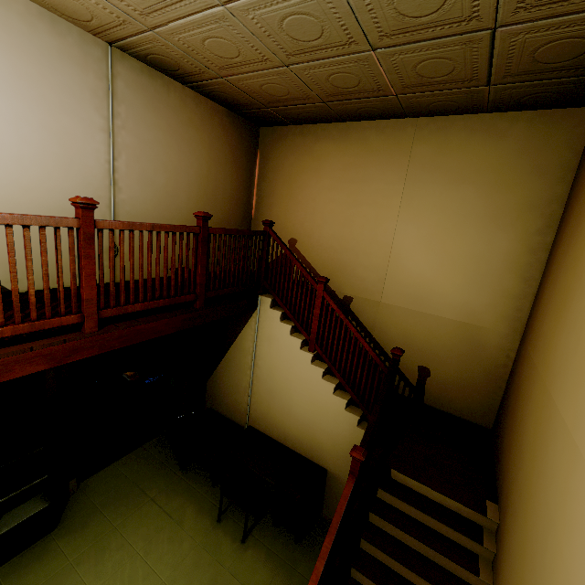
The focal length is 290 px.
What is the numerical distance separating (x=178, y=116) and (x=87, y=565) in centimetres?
580

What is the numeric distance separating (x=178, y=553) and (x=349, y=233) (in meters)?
5.06

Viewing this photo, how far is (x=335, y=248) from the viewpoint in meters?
5.20

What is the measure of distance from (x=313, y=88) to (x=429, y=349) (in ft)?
13.4

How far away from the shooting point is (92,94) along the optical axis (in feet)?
10.8

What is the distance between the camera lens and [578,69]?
2711mm

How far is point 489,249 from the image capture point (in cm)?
403

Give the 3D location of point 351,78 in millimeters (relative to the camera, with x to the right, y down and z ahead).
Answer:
(684, -2486, 3393)

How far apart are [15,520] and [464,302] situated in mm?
6241

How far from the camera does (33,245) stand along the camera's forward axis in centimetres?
316

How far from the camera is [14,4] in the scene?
2658 millimetres

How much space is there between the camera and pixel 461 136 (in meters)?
4.02

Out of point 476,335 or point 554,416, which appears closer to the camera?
point 554,416

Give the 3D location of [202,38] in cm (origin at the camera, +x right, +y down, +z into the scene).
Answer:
(-92, -260, 299)

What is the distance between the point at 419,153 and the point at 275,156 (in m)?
2.59

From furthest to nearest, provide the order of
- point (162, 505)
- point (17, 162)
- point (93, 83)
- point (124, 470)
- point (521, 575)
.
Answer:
point (124, 470) > point (162, 505) > point (93, 83) > point (17, 162) > point (521, 575)

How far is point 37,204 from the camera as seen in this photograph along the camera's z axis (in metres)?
3.12

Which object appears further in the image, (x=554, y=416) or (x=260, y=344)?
(x=260, y=344)

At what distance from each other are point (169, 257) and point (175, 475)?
11.4 feet

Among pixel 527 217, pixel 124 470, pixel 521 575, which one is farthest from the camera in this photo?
pixel 124 470

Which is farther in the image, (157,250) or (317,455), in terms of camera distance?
(317,455)

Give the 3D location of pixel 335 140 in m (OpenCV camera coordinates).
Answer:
(0.73, -2.57, 4.94)

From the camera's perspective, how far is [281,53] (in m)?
3.07
